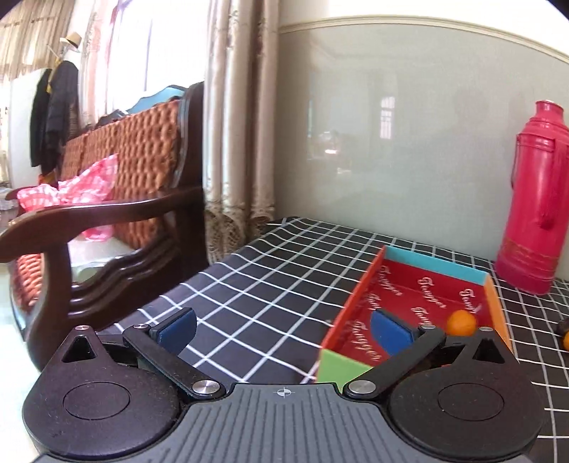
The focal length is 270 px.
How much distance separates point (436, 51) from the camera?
392 mm

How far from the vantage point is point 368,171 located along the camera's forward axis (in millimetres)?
567

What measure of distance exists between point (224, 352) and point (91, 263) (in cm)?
52.9

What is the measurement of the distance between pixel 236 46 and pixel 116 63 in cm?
133.5

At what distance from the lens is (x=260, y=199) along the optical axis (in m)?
0.636

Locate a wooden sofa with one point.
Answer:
(117, 199)

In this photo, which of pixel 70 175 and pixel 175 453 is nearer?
pixel 175 453

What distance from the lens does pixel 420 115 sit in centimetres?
46.7

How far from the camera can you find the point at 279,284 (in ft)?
1.183

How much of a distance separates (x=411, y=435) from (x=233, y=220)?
0.598 metres

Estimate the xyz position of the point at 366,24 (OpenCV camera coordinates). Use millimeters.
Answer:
(196, -528, 445)

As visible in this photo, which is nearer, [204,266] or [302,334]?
[302,334]

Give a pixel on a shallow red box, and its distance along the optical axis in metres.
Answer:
(419,285), 0.341 metres

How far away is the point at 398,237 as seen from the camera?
572 mm

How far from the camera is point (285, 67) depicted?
0.585m

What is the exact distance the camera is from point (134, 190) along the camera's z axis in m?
0.744

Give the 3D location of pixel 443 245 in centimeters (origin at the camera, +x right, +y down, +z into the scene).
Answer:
(35.7, -0.1, 51.8)

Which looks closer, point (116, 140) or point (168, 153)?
point (168, 153)

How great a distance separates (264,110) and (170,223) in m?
0.382
